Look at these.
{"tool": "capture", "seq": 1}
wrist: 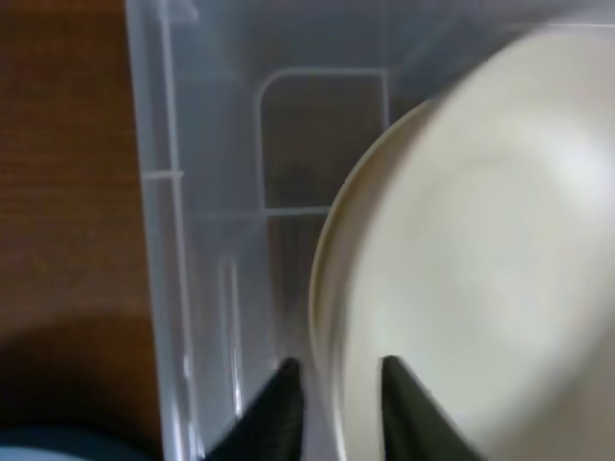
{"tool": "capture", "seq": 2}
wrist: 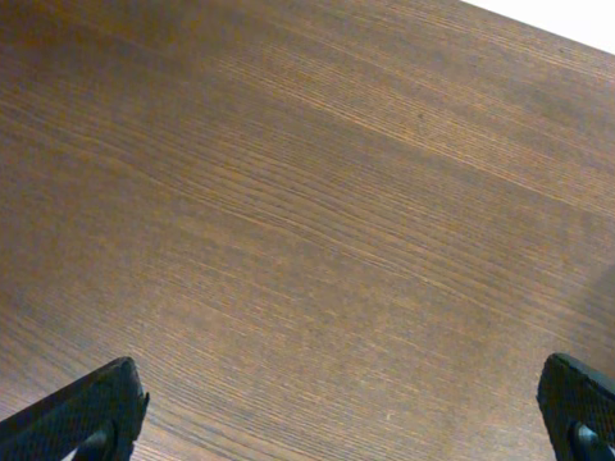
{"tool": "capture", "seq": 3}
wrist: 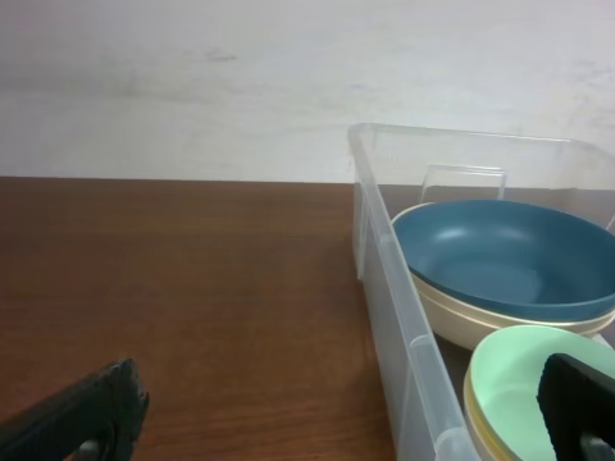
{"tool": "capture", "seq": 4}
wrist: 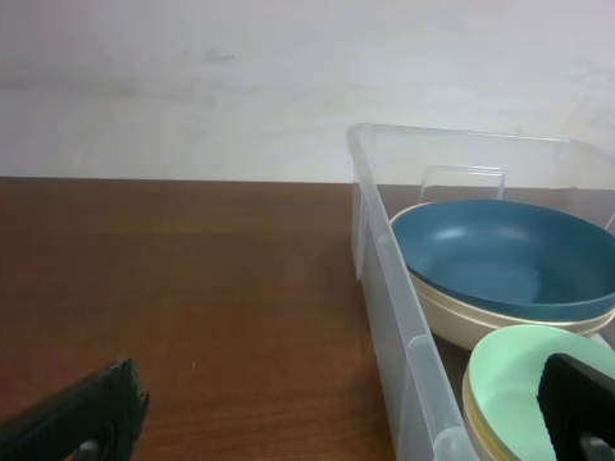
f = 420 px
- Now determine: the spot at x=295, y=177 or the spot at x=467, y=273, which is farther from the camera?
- The spot at x=295, y=177.
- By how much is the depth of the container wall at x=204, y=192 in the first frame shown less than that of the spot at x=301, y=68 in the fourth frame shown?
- 33.3 cm.
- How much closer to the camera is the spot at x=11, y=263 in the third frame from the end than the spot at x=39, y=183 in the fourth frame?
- 24.9 cm.
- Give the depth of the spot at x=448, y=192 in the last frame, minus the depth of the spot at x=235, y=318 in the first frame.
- 23.3 cm.
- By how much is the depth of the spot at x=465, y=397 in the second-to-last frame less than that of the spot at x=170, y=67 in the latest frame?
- 32.0 cm.
